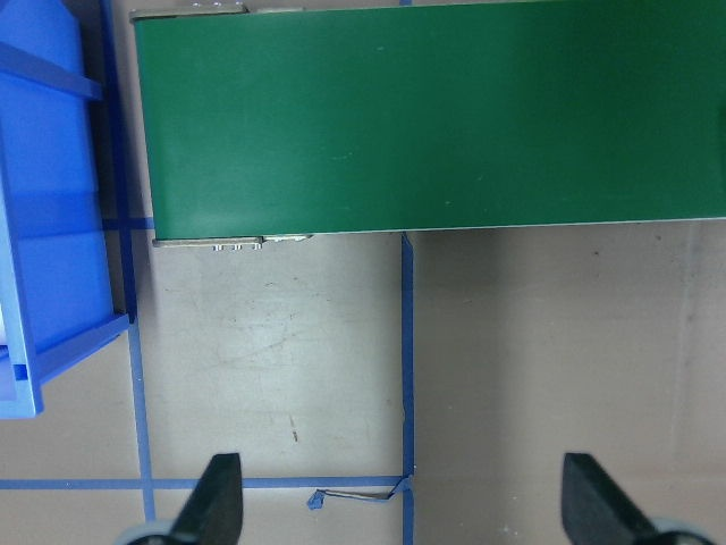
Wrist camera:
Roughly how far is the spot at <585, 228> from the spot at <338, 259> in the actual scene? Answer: 209 mm
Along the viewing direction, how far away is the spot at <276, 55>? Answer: 356 mm
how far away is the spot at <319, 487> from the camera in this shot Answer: 480 mm
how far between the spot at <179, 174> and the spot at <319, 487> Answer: 300 mm
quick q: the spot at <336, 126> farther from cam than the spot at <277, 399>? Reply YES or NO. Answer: NO
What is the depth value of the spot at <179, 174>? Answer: 369 mm
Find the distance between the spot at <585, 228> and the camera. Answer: 441 mm
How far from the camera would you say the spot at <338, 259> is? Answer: 447 mm
